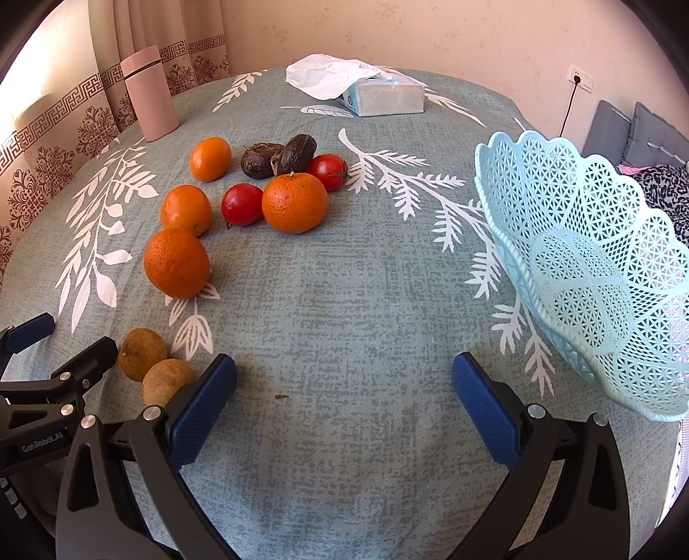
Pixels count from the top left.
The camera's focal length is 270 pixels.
(1) I'd like to know the distance between the light blue lattice basket at 560,207 and the tissue box at 383,97.
Options: 22.1 cm | 12.2 cm
Solution: 22.1 cm
(2) I'd like to know the distance between the pink tumbler at 150,100 and the point at 406,459.
Options: 49.3 cm | 32.0 cm | 76.2 cm | 20.7 cm
Solution: 49.3 cm
(3) I'd like to know the distance between the point at 138,160 and the point at 176,326.
Options: 29.0 cm | 15.1 cm
Solution: 29.0 cm
(4) I'd like to know the distance between the point at 418,77 and the point at 405,70.
Options: 2.4 cm | 3.7 cm | 9.1 cm | 5.8 cm
Solution: 3.7 cm
(5) I'd like to know the distance between the point at 267,181 and the point at 444,162.
Options: 15.4 cm | 25.0 cm | 65.7 cm | 40.5 cm
Solution: 15.4 cm
(6) Is the point at 405,70 at a shallower depth than the tissue box at 383,97?
Options: No | Yes
Solution: No
(7) depth check: the light blue lattice basket at 560,207 beyond the pink tumbler at 150,100?
Options: No | Yes
Solution: No
(8) What is the distance between the camera and the point at 267,181?
Options: 19.6 cm | 29.7 cm | 44.9 cm | 12.9 cm
Solution: 19.6 cm
